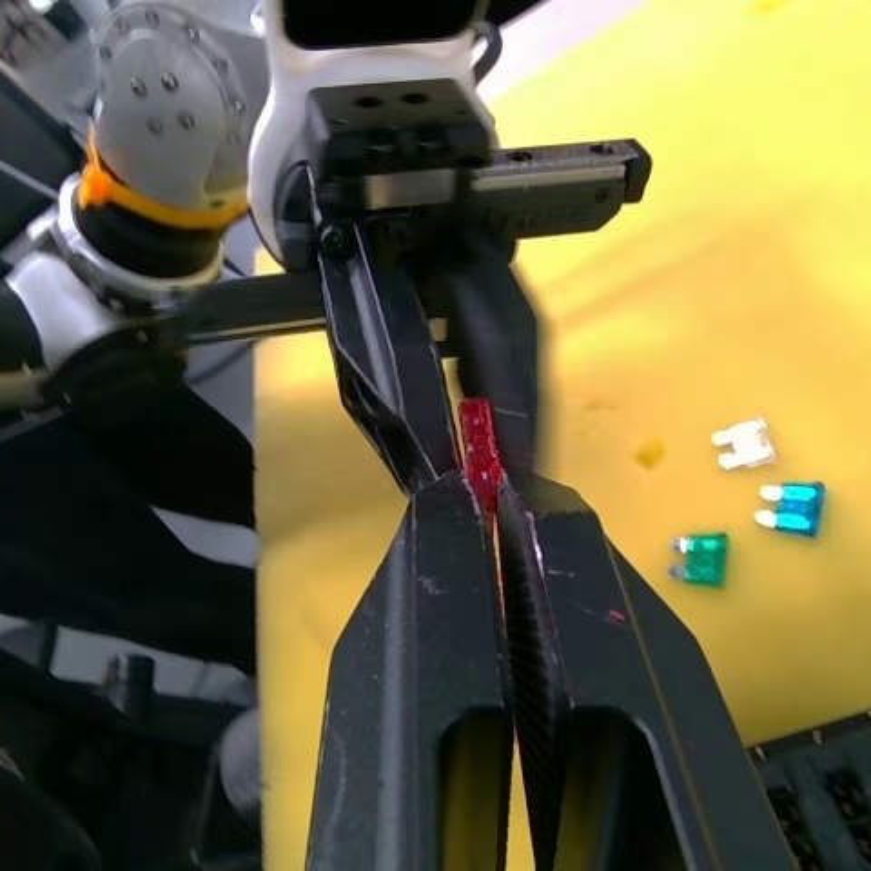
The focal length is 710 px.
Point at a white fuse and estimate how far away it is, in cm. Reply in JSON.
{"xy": [741, 441], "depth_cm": 25.2}
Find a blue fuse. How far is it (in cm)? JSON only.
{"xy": [795, 507], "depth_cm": 22.6}
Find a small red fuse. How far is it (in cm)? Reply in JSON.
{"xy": [478, 456], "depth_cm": 9.6}
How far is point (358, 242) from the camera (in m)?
0.153
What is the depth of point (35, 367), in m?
0.298
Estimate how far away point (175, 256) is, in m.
0.283
